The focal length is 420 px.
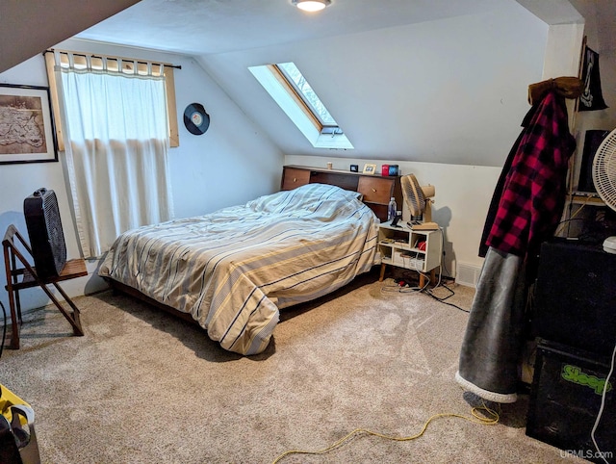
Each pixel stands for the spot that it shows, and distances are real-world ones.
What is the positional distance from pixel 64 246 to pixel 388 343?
2416mm

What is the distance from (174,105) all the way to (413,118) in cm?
223

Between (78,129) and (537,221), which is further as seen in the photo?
(78,129)

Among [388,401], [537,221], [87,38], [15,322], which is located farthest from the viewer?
[87,38]

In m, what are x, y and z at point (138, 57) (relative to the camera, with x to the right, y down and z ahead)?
(-1.51, -1.55, 3.69)

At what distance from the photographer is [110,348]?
2713 millimetres

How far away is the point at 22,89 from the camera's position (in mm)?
3070

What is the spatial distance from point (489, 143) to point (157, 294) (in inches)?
113

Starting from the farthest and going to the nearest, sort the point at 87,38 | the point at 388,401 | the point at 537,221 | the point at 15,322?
the point at 87,38
the point at 15,322
the point at 388,401
the point at 537,221

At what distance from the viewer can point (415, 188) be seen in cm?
355

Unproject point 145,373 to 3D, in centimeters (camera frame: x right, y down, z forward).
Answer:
(-94, 83, 242)

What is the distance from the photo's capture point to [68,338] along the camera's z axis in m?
2.85

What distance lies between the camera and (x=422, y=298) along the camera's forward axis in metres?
3.51

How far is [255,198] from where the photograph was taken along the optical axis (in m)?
4.94

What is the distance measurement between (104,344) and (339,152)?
2.95m

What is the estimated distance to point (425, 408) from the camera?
212 centimetres

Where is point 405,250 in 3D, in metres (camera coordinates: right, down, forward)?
(0.89, 0.17, 3.77)

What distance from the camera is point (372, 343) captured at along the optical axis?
277cm

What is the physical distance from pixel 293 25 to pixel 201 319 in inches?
81.7

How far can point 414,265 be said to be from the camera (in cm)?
364

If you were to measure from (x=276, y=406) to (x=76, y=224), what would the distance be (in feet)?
7.86

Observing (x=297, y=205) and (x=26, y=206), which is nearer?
(x=26, y=206)
